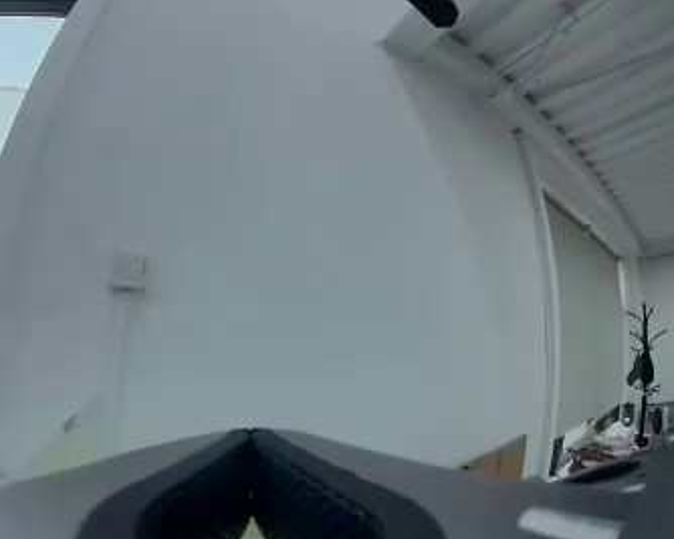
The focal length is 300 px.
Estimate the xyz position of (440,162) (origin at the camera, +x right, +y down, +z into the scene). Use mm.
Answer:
(439, -436, 1253)

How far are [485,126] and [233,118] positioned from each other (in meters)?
1.460

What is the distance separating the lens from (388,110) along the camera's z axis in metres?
1.141

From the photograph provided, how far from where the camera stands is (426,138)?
1.239m

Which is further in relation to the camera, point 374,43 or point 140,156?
point 374,43

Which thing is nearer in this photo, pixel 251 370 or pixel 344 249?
pixel 251 370

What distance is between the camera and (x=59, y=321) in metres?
0.446

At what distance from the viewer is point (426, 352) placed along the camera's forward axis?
97.5 cm

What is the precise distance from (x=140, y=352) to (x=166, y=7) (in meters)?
1.094

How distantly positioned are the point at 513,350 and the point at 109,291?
1522mm

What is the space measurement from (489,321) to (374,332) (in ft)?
2.031

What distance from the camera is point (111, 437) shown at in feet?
1.504

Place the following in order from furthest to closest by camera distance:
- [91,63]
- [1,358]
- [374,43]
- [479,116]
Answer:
1. [479,116]
2. [374,43]
3. [91,63]
4. [1,358]

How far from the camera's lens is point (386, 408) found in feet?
2.767

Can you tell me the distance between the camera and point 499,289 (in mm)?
1311

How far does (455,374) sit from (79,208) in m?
1.219

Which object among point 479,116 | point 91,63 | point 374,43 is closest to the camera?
point 91,63

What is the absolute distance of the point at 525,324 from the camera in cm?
141.7

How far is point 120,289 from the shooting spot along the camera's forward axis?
1.747 ft

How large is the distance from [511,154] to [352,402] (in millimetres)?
1737

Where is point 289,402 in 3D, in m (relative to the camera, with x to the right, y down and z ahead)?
(-0.104, 0.322, 0.689)

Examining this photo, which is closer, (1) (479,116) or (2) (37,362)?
(2) (37,362)

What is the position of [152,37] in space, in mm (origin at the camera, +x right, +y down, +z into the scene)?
(-506, -723, 677)
